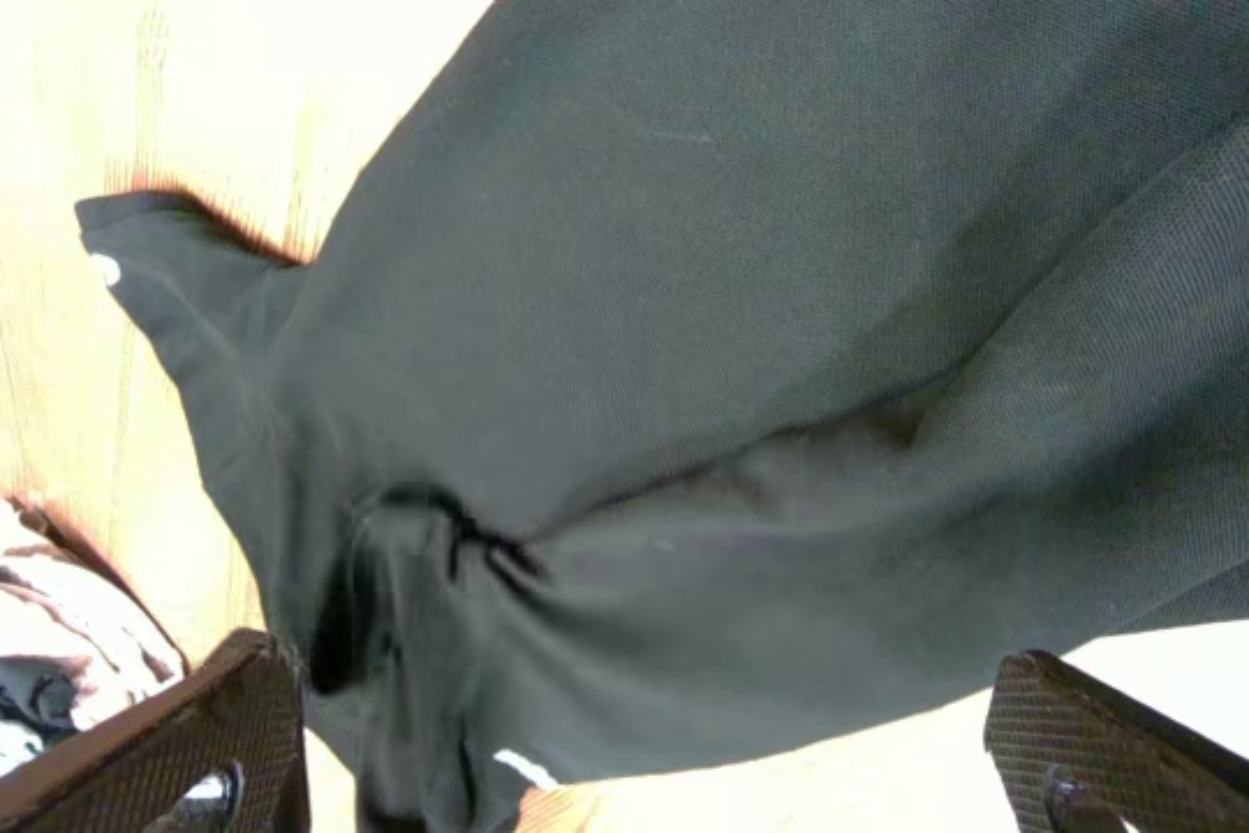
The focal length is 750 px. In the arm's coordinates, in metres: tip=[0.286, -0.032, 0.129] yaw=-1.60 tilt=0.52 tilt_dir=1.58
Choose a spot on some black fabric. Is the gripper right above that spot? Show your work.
Black fabric: at (810, 359)
Going straight down, the gripper lands at: (900, 353)
Gap right in the picture ≈ -0.024 m
Gap up in the picture ≈ -0.008 m
Picture right, in the arm's axes = (cos(yaw), sin(yaw)) = (cos(-1.60), sin(-1.60)) = (-0.029, -1.000)
Picture up, in the arm's axes = (-sin(yaw), cos(yaw)) = (1.000, -0.029)
Move = gap right × picture right + gap up × picture up = -0.024 × (-0.029, -1.000) + (-0.008) × (1.000, -0.029) = (-0.007, 0.024) m
Target = tip + move = (0.286, -0.032) + (-0.007, 0.024) = (0.279, -0.008) m
Length of the move = √((-0.007)² + 0.024²) = 0.025 m
Lined up (within 0.02 m)? 0.025 ≥ 0.02, so no
